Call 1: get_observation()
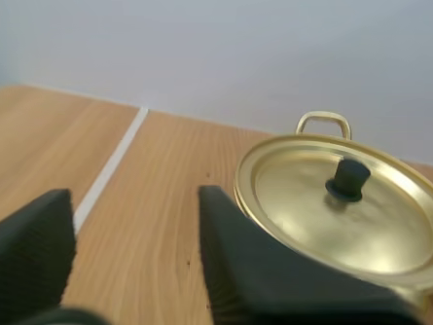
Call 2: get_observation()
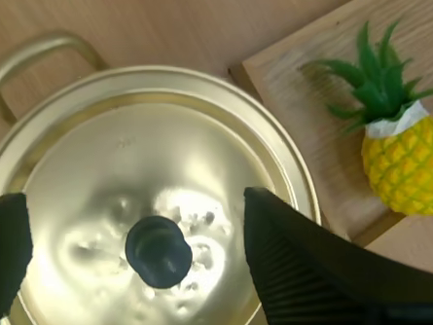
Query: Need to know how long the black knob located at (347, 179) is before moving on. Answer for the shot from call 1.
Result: 33 mm
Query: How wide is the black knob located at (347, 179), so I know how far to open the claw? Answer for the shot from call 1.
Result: 22 mm
